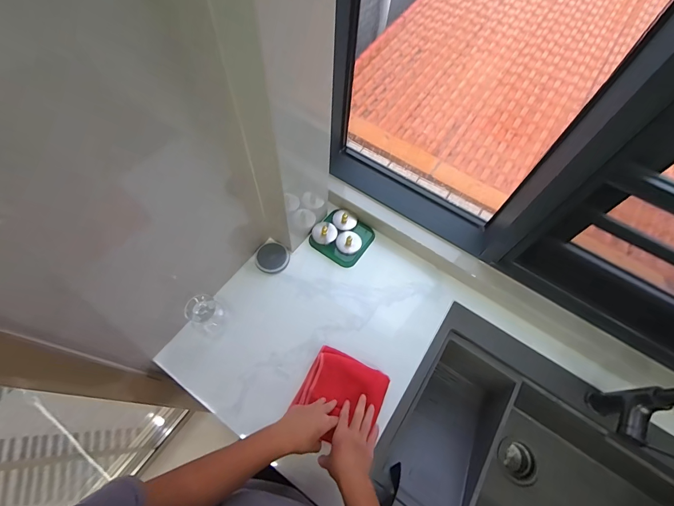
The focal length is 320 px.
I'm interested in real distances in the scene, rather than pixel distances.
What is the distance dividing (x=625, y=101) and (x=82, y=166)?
2.411 ft

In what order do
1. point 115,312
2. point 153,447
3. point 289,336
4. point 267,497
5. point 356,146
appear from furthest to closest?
point 153,447
point 356,146
point 289,336
point 115,312
point 267,497

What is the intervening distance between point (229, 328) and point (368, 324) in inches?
13.04

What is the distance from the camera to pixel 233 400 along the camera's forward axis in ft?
2.27

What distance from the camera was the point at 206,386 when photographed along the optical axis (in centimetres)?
70.1

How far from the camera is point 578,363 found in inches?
29.81

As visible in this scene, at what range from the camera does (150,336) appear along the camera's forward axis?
68.3 cm

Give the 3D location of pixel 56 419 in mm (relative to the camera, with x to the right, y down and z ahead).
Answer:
(-1219, 722, 1382)

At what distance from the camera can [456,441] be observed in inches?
29.11

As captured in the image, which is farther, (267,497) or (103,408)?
(103,408)

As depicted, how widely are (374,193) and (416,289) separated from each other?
0.28m

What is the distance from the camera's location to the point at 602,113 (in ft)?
1.55

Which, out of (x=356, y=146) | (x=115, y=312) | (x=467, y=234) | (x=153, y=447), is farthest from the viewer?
(x=153, y=447)

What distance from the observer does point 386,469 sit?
2.208 ft

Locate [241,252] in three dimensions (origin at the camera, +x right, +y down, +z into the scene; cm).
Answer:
(-24.4, -0.1, 81.4)

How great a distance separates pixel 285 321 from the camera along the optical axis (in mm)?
772

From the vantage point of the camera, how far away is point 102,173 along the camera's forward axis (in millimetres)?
460

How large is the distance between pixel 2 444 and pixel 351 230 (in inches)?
68.83

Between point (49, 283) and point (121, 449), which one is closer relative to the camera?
point (49, 283)

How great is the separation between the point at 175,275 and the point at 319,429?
432 mm

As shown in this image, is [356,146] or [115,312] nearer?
[115,312]

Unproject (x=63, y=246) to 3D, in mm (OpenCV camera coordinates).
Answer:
(-394, -9, 459)

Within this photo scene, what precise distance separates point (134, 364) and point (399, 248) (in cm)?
69.2
